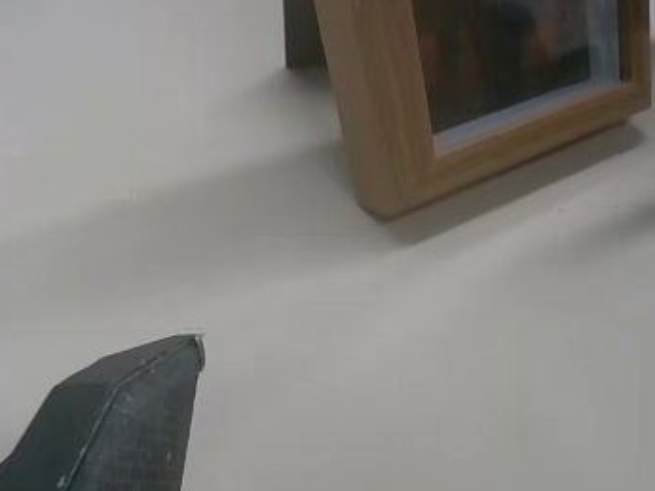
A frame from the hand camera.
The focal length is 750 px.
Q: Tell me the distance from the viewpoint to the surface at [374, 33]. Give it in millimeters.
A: Around 197 millimeters.
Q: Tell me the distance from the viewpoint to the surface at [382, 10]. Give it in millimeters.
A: Around 196 millimeters.
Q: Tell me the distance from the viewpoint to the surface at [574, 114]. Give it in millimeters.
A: Around 232 millimeters.
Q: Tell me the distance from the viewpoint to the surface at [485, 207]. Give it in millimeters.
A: Around 227 millimeters.
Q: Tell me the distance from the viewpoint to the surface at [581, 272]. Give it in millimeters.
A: Around 206 millimeters.
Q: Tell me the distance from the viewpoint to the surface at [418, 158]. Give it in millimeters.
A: Around 214 millimeters.
